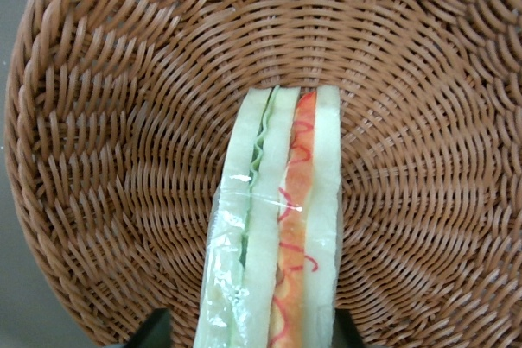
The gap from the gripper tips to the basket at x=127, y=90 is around 141 millimeters.
